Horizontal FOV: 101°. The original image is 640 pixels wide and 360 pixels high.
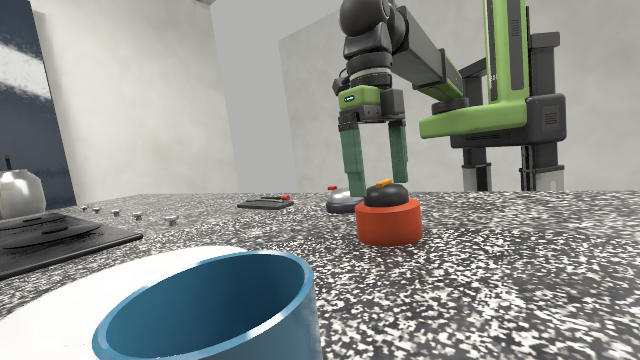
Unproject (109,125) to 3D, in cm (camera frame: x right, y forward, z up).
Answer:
(-203.3, 256.8, 52.6)

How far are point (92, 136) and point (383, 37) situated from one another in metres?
3.038

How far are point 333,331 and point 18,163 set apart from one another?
2.932 metres

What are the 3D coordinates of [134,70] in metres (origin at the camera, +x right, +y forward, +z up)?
(-1.918, 2.749, 1.132)

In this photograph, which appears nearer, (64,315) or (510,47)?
(64,315)

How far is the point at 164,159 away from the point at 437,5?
372.4cm

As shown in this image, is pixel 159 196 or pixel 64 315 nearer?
pixel 64 315

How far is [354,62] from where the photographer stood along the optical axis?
0.387 m

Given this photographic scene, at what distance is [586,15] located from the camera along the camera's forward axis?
2542mm

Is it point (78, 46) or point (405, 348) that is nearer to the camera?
point (405, 348)

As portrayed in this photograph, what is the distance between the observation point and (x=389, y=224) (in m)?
0.388

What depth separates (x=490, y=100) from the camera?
3.182 ft

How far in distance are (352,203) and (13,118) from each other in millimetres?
2814

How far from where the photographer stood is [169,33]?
3034 millimetres

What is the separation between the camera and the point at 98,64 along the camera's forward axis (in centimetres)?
251.8

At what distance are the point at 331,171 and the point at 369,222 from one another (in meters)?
4.270

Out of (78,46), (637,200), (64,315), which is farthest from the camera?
(78,46)

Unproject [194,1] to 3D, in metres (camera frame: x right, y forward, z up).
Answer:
(-1.548, 3.279, 2.201)

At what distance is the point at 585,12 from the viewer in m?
2.543

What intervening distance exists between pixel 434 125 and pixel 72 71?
306.2 cm

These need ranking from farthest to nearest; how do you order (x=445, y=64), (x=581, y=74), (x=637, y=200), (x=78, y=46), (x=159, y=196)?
(x=581, y=74) → (x=78, y=46) → (x=159, y=196) → (x=445, y=64) → (x=637, y=200)

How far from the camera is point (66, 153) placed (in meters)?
2.322

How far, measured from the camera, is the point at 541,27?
2.745m
